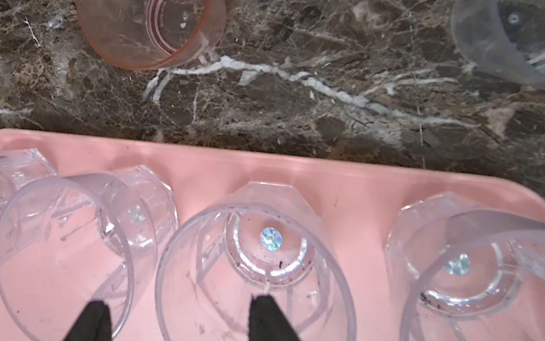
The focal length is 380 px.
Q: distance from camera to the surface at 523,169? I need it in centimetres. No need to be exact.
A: 24 centimetres
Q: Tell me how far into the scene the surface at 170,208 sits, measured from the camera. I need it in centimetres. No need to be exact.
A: 26 centimetres
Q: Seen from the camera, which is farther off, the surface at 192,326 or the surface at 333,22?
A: the surface at 333,22
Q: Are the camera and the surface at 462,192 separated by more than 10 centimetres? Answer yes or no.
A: yes
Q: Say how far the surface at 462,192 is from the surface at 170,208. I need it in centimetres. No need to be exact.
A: 17 centimetres
